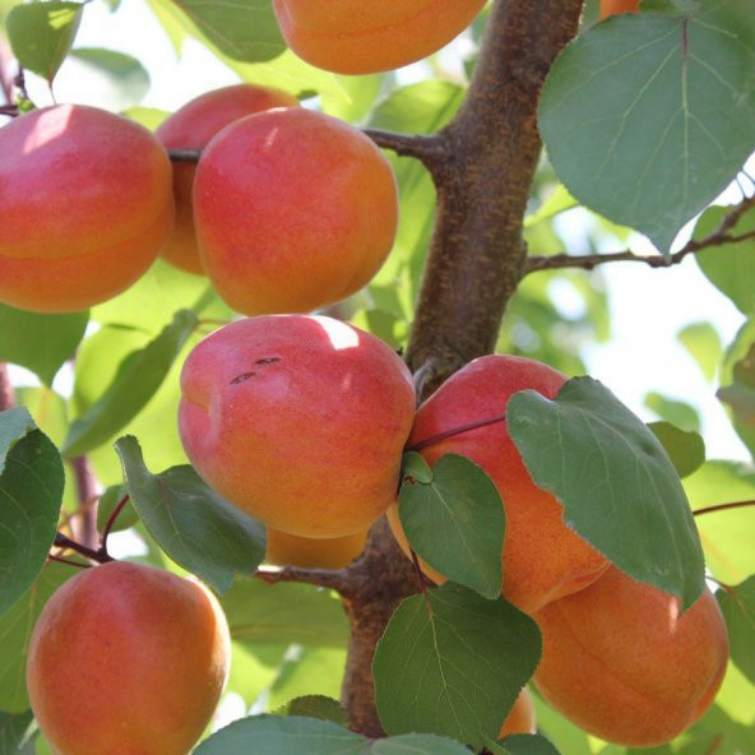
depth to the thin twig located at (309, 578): 48.9 cm
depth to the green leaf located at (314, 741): 38.9 cm
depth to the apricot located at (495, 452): 42.2 cm
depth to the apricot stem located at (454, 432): 42.7 cm
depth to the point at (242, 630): 54.6 cm
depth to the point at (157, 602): 45.2 cm
